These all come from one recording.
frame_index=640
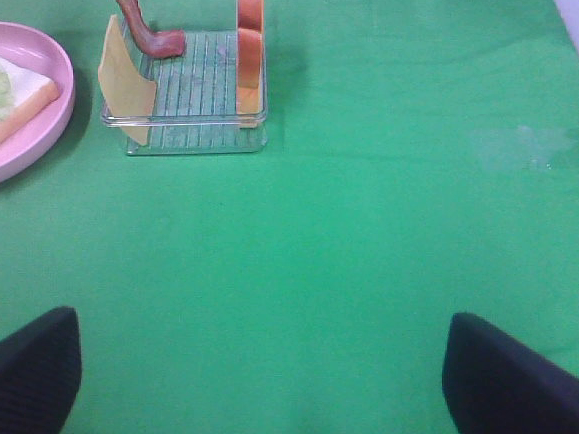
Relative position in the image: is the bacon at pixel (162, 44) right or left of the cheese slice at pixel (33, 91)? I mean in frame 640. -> Right
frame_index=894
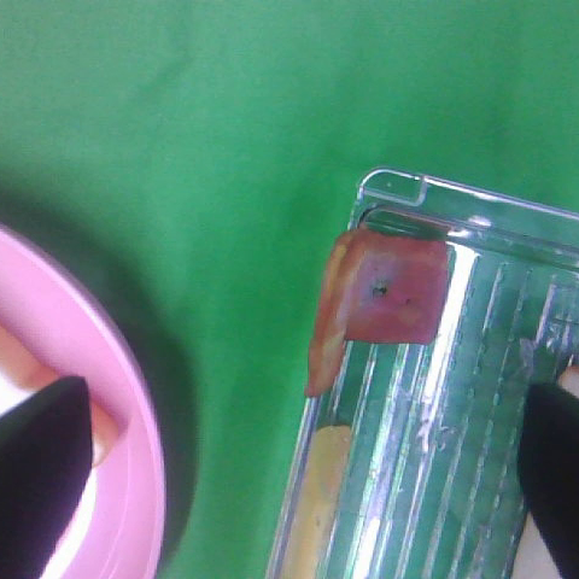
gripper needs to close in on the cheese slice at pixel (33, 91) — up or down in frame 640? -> Up
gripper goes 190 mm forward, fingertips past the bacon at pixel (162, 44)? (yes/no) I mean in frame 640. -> No
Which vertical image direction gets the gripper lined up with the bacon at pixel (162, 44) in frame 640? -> Up
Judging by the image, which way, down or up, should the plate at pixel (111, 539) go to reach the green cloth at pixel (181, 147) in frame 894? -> Up
